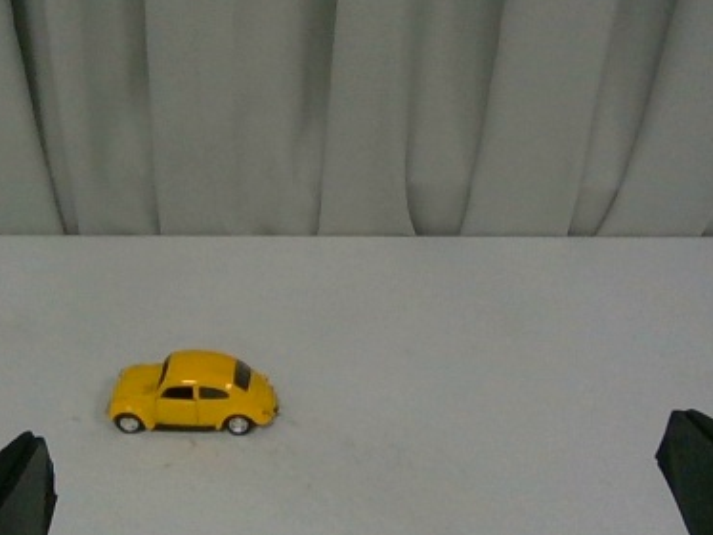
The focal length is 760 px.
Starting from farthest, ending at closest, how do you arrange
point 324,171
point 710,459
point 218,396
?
point 324,171 → point 218,396 → point 710,459

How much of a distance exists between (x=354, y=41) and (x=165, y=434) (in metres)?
0.316

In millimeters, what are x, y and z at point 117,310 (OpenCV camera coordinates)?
(-186, 34, 575)

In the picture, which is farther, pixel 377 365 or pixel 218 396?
pixel 377 365

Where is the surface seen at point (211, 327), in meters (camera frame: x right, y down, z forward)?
(-0.110, 0.045, 0.564)

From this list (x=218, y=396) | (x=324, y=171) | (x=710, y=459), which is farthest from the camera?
(x=324, y=171)

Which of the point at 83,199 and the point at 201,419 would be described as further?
the point at 83,199

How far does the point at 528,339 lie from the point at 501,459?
0.137 m

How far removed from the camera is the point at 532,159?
639mm

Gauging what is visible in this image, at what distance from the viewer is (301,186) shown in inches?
25.34

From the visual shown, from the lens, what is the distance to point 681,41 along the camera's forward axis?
599 mm

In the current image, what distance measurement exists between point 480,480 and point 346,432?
84mm

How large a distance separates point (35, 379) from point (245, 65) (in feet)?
0.915

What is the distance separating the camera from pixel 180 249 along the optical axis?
66.4 centimetres

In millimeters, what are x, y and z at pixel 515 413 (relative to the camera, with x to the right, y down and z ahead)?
(100, 94, 503)

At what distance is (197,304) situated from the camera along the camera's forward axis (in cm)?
59.1

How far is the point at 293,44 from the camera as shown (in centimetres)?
57.3

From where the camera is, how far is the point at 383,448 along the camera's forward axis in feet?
1.527

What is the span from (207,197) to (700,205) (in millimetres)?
423

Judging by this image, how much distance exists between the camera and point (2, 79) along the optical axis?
56.4 cm

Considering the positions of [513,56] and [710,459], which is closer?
[710,459]

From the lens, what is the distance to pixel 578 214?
70.0 cm

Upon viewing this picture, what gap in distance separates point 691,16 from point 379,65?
0.754 ft
